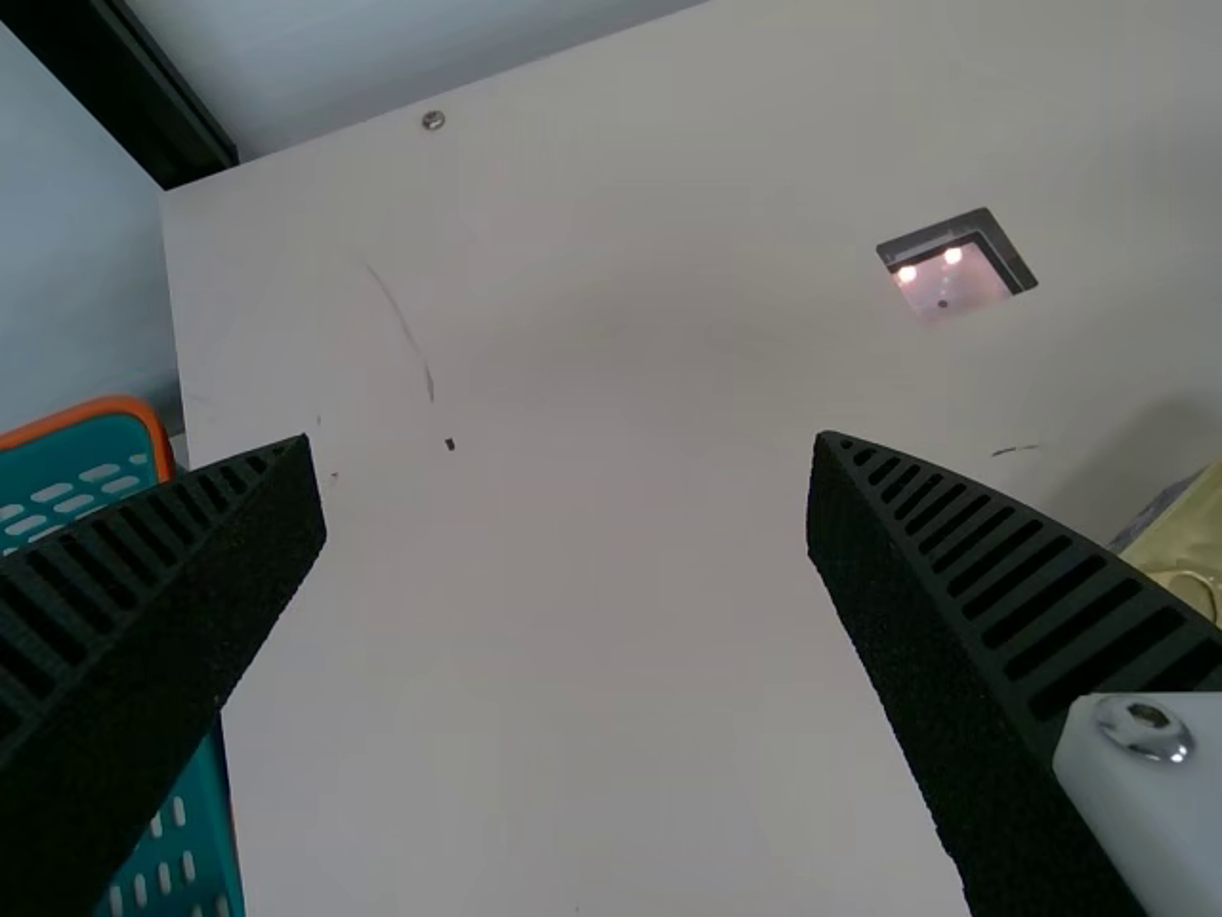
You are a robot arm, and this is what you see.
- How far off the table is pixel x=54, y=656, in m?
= 0.250
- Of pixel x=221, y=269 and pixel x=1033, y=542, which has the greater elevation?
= pixel x=1033, y=542
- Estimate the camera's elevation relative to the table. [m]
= 0.319
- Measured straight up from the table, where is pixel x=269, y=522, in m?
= 0.220
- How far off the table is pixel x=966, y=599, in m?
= 0.234
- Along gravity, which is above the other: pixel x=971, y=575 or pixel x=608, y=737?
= pixel x=971, y=575
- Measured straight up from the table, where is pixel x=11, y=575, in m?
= 0.247
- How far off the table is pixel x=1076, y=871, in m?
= 0.247
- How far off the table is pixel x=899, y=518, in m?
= 0.222
